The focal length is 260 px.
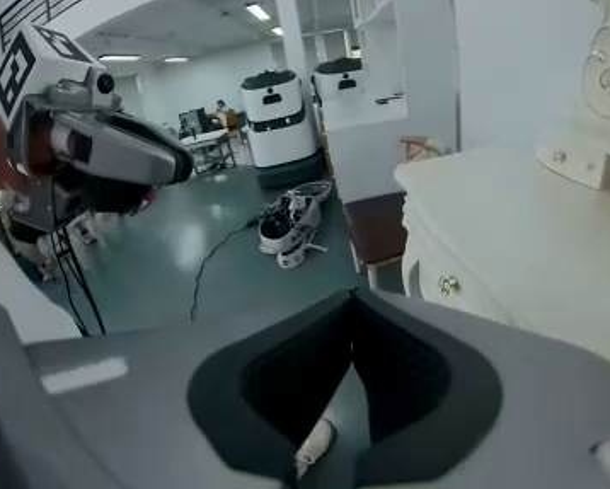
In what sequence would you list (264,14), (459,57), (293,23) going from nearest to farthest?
(459,57)
(293,23)
(264,14)

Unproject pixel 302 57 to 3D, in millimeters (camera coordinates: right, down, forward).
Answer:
(-113, -2205, 2559)

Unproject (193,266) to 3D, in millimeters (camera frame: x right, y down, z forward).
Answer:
(-846, 189, 1997)

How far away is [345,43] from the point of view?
3.432 metres

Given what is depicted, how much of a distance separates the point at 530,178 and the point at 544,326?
361mm

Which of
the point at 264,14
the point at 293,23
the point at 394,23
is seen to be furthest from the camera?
the point at 264,14

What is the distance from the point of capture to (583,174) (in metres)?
0.307

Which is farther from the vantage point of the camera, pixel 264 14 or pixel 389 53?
pixel 264 14

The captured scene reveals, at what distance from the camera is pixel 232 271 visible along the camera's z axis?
183.9cm

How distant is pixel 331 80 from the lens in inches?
84.23

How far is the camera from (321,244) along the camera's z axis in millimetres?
1813

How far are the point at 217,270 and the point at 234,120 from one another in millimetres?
3377

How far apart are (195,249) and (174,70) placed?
4098mm

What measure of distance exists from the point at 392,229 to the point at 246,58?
454.6 centimetres

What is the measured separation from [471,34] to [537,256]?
0.971 metres

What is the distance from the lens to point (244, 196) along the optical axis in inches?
108.56

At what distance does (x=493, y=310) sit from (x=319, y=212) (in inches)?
71.68

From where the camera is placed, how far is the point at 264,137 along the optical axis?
96.29 inches

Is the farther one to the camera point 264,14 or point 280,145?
point 264,14

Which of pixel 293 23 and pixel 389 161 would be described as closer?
pixel 389 161

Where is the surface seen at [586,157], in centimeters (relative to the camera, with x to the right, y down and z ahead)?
(51.9, -12.5, 28.6)

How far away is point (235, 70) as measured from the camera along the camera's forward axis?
403.1 cm

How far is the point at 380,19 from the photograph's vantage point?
1125 mm
